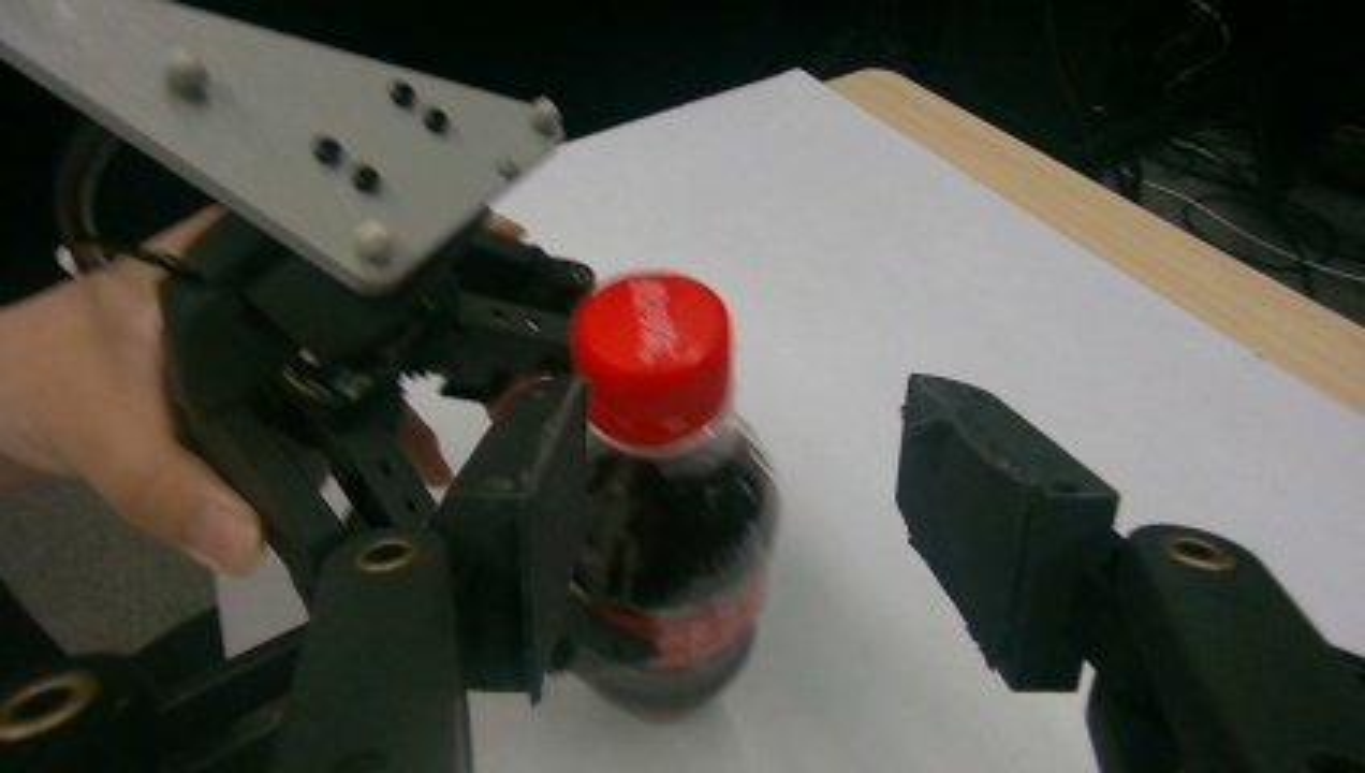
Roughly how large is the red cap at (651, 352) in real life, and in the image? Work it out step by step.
Actual span ≈ 3.5 cm
Opposite edges: (651, 272), (651, 449)
Span in pixels = 449 - 272 = 177 px
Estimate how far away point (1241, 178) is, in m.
1.633
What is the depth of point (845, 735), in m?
0.251
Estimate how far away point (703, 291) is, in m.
0.137
